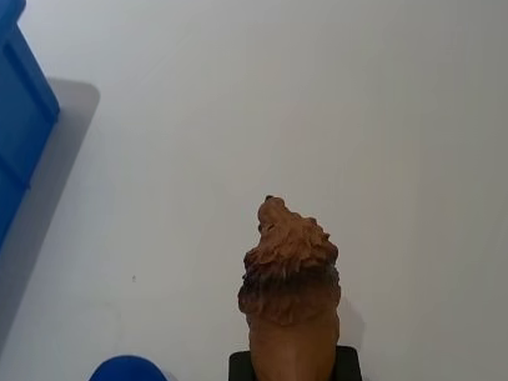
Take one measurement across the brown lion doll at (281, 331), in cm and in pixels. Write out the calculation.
True size ~ 2.9 cm
Edge pixels: (250, 331), (338, 331)
Apparent size = 338 - 250 = 88 px
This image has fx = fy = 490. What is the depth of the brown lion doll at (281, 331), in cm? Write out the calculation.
Distance from the camera = focal length * true size / apparent size = 490 * 2.9 / 88 = 16.1 cm
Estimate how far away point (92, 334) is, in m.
0.219
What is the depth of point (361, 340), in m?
0.212
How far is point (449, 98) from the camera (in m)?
0.278
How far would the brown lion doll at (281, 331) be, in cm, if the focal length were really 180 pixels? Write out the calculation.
Distance from the camera = focal length * true size / apparent size = 180 * 2.9 / 88 = 5.9 cm
